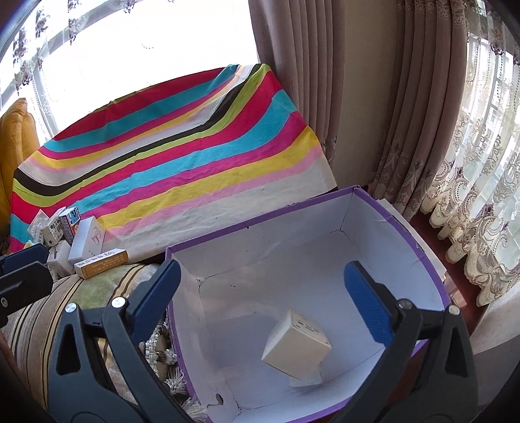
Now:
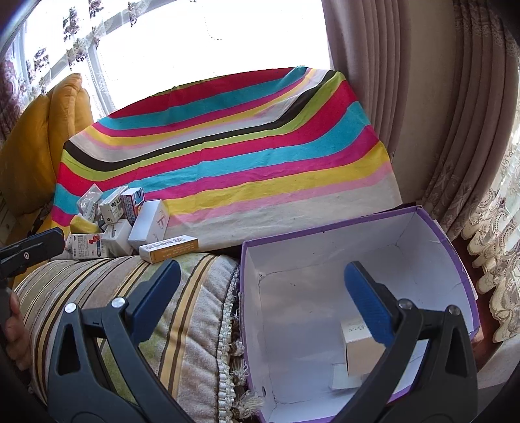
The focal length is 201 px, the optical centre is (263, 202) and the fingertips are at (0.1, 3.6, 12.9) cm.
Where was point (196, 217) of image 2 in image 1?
[127, 229]
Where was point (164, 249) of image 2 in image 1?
[93, 264]
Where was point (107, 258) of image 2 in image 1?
[55, 280]
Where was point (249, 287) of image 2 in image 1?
[183, 293]
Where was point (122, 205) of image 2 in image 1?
[60, 226]
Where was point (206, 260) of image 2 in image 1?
[134, 270]
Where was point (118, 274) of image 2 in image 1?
[58, 293]
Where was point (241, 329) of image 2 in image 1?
[172, 337]
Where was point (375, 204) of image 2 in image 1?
[304, 191]
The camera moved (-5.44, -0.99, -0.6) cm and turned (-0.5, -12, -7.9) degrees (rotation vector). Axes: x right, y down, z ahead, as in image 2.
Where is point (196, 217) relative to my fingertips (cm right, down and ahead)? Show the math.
Match in image 1: (127, 229)
Lens distortion: too large to triangulate
Estimated depth: about 31.3 cm
Right of the camera: about -10.8 cm
Down from the camera: about 2.5 cm
Offset = (right, down, depth) - fingertips = (-10.8, 2.5, 31.3) - (0.1, 3.6, 12.9) = (-10.9, -1.1, 18.4) cm
Is that point where the fingertips would close? no
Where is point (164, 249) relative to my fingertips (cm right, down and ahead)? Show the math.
Match in image 1: (93, 264)
Lens distortion: too large to triangulate
Estimated depth: about 21.4 cm
Right of the camera: about -11.8 cm
Down from the camera: about 5.6 cm
Offset = (right, down, depth) - fingertips = (-11.8, 5.6, 21.4) - (0.1, 3.6, 12.9) = (-11.9, 2.0, 8.5) cm
Is that point where the fingertips would close? no
